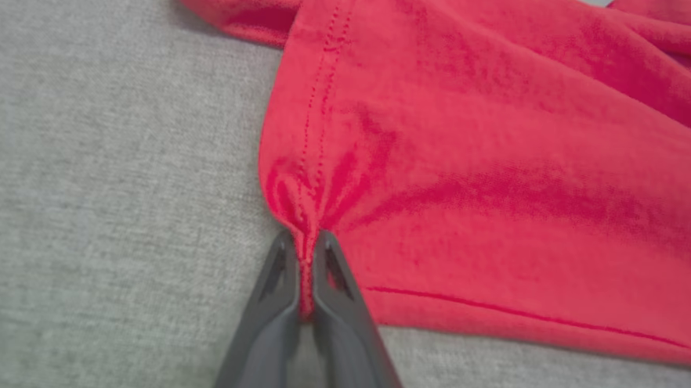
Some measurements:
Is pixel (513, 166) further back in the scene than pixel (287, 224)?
yes
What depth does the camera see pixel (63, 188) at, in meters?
0.092 meters
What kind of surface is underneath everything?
A grey, fabric-like surface
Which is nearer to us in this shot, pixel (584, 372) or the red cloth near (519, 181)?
pixel (584, 372)
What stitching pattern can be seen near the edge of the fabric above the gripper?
Two parallel rows of stitches run along near the edge.
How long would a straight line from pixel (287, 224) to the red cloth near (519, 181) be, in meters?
0.071 meters
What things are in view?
A red cloth garment and dark gripper fingers
